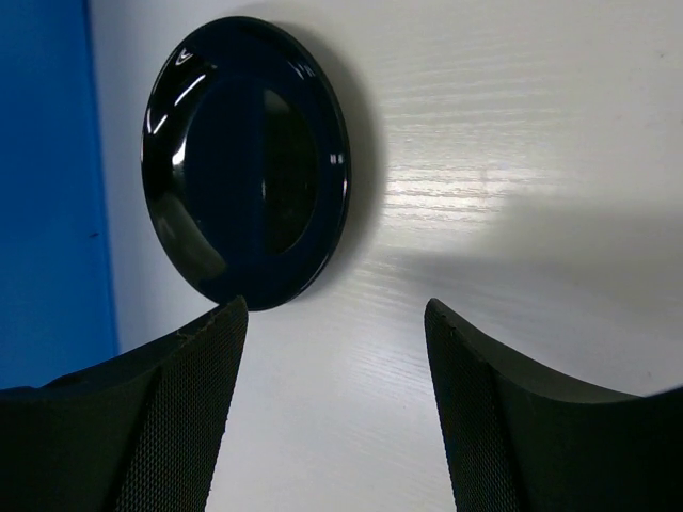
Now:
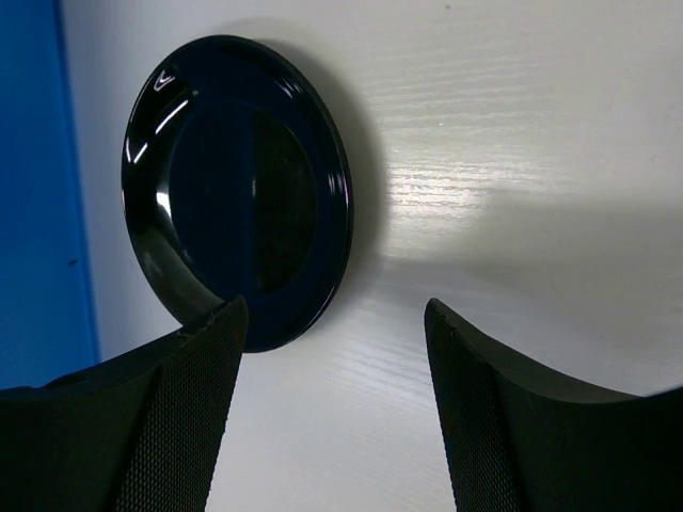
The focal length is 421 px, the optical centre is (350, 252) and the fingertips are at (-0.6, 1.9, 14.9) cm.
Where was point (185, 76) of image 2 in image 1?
[204, 53]
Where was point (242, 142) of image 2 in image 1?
[255, 117]
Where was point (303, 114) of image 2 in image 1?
[312, 95]
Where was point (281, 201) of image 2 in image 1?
[287, 175]
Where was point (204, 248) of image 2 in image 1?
[215, 213]
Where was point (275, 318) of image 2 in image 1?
[276, 279]
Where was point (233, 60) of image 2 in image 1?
[250, 39]
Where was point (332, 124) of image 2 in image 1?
[338, 109]
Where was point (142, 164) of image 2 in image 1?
[160, 135]
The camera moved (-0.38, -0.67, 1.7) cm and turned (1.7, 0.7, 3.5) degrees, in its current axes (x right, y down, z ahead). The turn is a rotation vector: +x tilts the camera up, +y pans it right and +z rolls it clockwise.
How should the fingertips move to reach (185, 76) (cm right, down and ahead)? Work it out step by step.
In image 1: (204, 53)
Lens distortion: small
Without the rotation = (204, 53) rotated by (-1.7, -0.7, -3.5) degrees = (189, 77)
Parallax in x = 189 - 185 = 4 px, too small to triangulate
Depth ~ 19.8 cm
Right of the camera ~ -7.9 cm
Down from the camera ~ -8.4 cm
Offset = (right, down, depth) - fingertips = (-7.9, -8.4, 19.8) - (-0.6, 1.9, 14.9) = (-7.3, -10.3, 4.9) cm
Between the fingers? no
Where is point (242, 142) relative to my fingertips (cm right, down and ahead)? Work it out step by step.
In image 1: (255, 117)
Lens distortion: small
Without the rotation = (255, 117) rotated by (-1.7, -0.7, -3.5) degrees = (243, 136)
Parallax in y = 136 - 142 = -6 px, too small to triangulate
Depth ~ 19.9 cm
Right of the camera = (x - centre x) * depth / focal length = (242 - 350) * 19.9 / 421 = -5.1 cm
Down from the camera = (y - centre y) * depth / focal length = (142 - 252) * 19.9 / 421 = -5.2 cm
Offset = (right, down, depth) - fingertips = (-5.1, -5.2, 19.9) - (-0.6, 1.9, 14.9) = (-4.5, -7.1, 5.0) cm
Between the fingers? no
